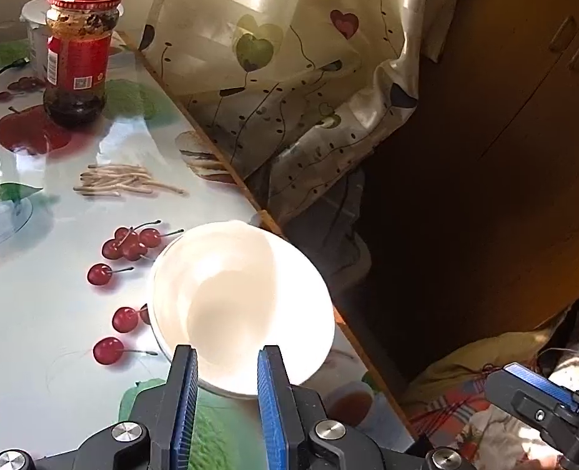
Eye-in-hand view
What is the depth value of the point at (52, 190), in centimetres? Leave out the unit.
26.9
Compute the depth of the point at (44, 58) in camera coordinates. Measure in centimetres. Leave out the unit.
31.1
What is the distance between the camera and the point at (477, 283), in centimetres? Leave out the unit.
88.3
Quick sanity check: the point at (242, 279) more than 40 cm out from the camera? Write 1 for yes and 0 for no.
0
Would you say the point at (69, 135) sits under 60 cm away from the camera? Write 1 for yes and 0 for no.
1
